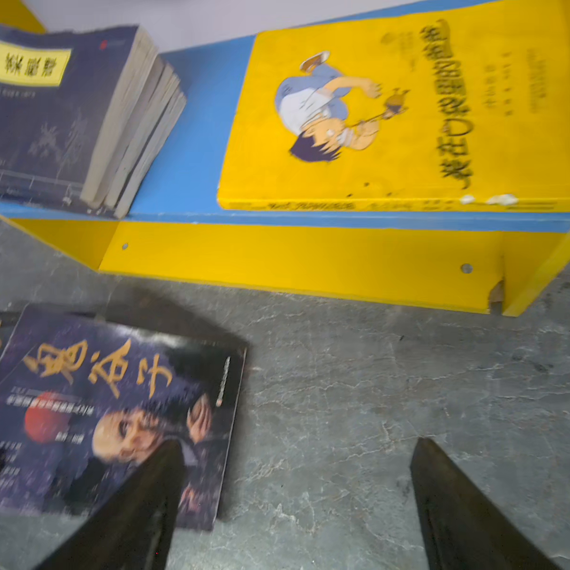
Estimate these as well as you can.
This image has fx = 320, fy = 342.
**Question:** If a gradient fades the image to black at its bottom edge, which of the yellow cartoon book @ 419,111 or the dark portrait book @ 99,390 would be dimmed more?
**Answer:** the dark portrait book

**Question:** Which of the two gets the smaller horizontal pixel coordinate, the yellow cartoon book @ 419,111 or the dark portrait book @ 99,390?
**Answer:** the dark portrait book

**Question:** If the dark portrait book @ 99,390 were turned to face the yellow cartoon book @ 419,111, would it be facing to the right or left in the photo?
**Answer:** right

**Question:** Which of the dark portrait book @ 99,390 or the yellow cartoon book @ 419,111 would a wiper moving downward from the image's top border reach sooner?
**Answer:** the yellow cartoon book

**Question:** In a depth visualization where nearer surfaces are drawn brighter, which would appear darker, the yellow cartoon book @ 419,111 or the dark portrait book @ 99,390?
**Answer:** the dark portrait book

